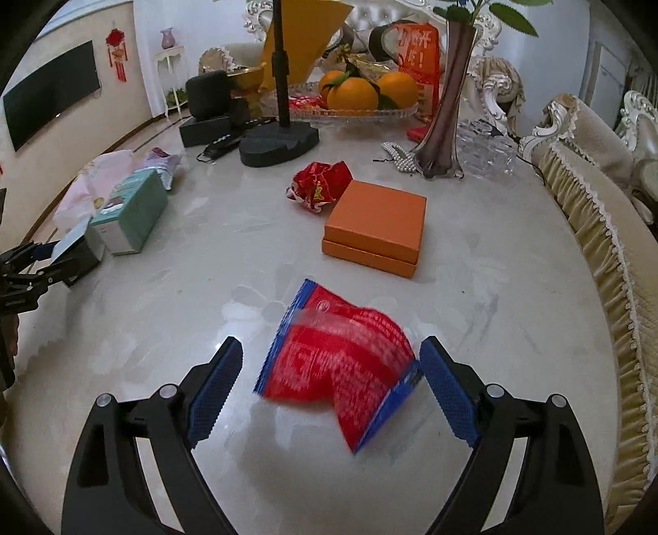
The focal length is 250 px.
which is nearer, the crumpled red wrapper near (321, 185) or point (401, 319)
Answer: point (401, 319)
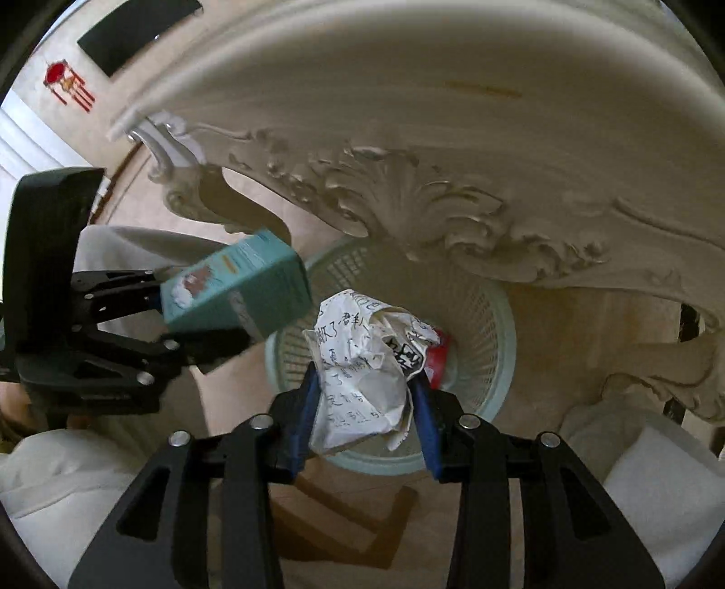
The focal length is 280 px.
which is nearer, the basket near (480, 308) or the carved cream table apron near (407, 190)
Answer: the carved cream table apron
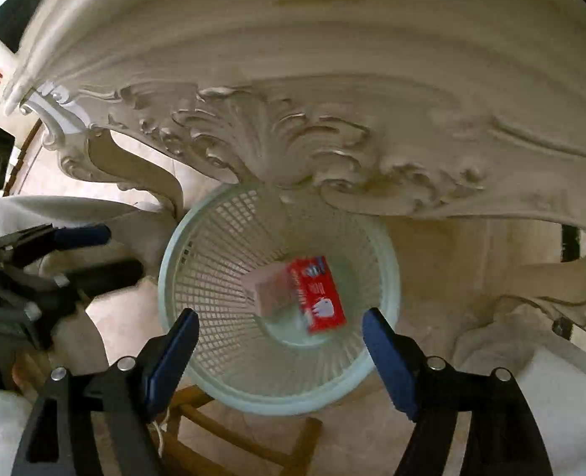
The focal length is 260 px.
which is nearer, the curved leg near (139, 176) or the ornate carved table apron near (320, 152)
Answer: the ornate carved table apron
